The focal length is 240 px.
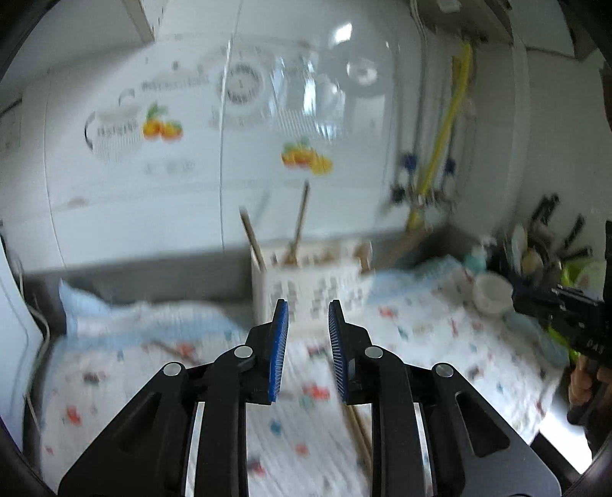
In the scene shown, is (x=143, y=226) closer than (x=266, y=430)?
No

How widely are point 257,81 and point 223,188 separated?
0.181 meters

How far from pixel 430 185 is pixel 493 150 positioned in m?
0.242

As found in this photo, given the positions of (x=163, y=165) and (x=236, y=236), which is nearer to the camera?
(x=163, y=165)

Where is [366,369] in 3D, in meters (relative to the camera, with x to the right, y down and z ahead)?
(0.020, 0.043, 0.073)

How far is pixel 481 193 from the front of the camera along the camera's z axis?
53.2 centimetres

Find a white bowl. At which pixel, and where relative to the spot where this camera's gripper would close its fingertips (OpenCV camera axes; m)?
(491, 293), offset (0.471, 0.083, 0.335)

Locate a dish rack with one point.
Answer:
(547, 244)

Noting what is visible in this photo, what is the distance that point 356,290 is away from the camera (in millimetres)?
367

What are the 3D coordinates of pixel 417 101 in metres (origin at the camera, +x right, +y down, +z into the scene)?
(0.249, -0.334, 0.422)

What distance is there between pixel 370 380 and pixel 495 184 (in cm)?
68.5

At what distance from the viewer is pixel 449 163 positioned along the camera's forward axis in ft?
1.594

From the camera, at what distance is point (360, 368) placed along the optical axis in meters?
0.073

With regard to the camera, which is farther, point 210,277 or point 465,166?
point 465,166

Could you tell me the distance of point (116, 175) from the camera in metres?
0.257

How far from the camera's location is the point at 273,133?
0.343 meters

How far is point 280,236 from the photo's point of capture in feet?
1.415

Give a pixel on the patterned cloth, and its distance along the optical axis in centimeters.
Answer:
(420,336), 38.5 centimeters

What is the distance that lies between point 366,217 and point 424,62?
0.425 meters

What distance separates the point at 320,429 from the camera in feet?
0.740

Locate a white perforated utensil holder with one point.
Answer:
[310, 283]
